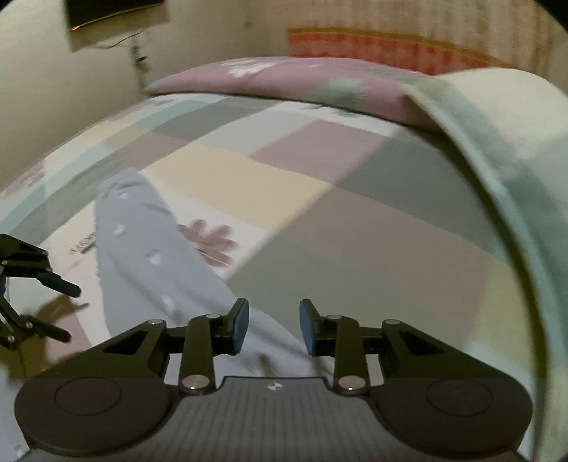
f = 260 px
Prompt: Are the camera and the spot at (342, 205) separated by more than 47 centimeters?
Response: no

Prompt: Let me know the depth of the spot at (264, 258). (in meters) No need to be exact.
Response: 0.28

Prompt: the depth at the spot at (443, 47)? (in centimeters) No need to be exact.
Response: 118

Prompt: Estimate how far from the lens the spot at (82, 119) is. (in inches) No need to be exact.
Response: 49

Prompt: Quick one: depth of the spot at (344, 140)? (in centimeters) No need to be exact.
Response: 45

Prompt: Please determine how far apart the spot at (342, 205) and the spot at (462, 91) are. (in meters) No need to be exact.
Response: 0.31

